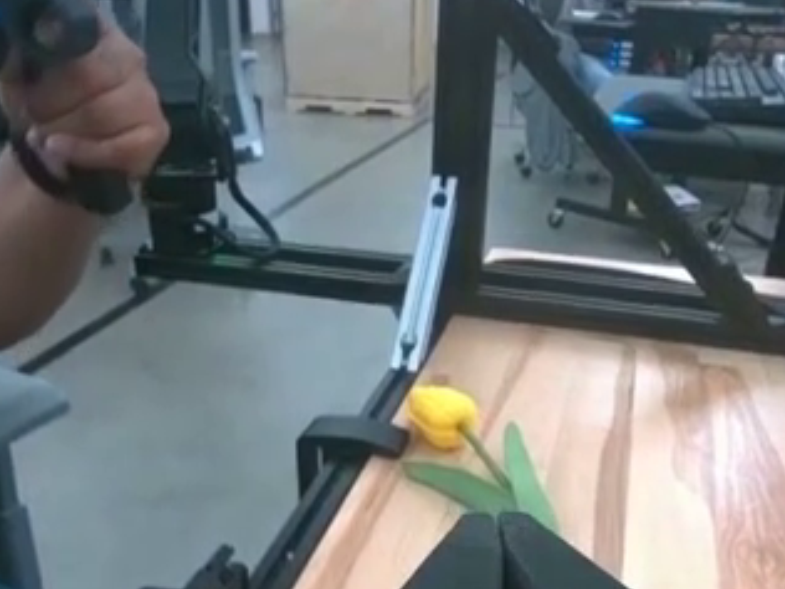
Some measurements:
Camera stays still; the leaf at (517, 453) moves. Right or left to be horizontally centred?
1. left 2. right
1. left
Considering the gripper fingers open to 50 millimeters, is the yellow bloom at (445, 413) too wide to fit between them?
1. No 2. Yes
1. No
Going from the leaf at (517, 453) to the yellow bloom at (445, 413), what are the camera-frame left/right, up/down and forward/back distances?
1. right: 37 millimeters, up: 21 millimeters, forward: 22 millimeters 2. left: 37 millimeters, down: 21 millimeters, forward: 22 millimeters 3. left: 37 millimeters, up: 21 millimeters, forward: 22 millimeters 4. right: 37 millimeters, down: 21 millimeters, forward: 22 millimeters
3. left: 37 millimeters, up: 21 millimeters, forward: 22 millimeters
